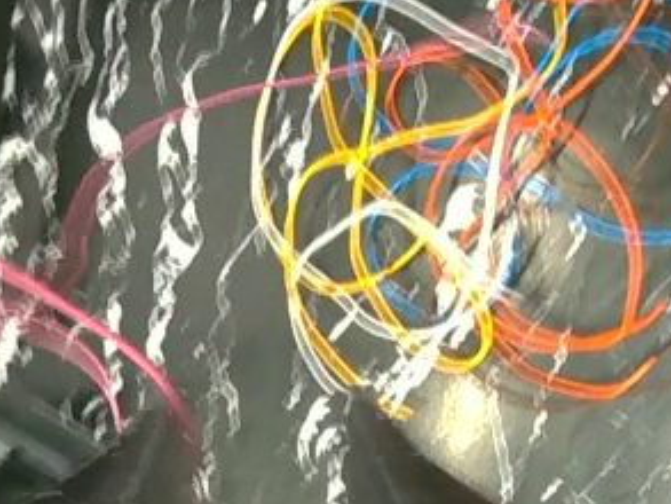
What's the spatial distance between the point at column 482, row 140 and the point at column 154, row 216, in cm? About 18.8 centimetres, straight-line.
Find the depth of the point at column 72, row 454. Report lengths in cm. Maybe 53.5 centimetres.
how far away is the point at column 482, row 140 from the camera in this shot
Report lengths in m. About 0.379 metres from the camera.
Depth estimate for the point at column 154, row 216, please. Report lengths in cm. Maybe 47.8 centimetres.
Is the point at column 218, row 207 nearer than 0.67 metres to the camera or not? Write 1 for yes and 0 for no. 1
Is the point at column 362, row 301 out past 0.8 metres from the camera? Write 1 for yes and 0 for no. 0
